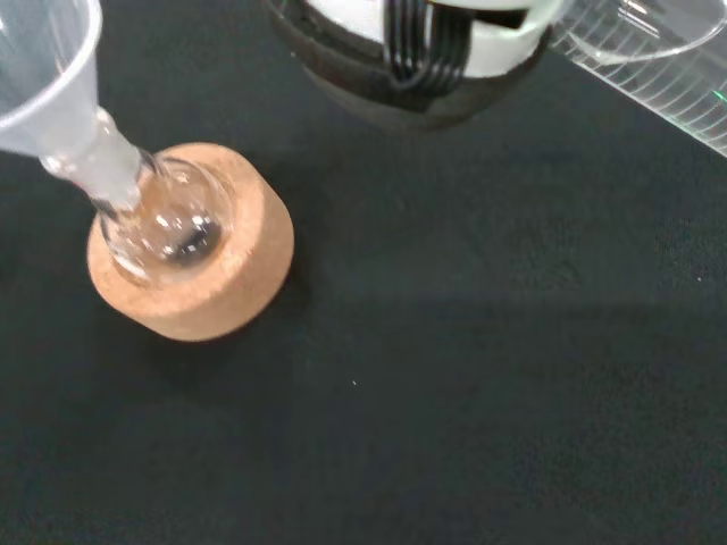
Depth reading at the flask at (165, 227)? Use m. Tell me briefly.
Answer:
Around 0.263 m.
What is the depth value of the cork at (217, 285)? Use m. Tell me briefly.
Answer:
Maybe 0.262 m.
Tell me the distance from the viewpoint to the spot at pixel (508, 102). Use m. Tell me briefly.
Answer:
Roughly 0.292 m.
Tell me the distance between the camera and the spot at pixel (561, 372). Use m. Tell me briefly.
Answer:
Depth: 0.240 m.
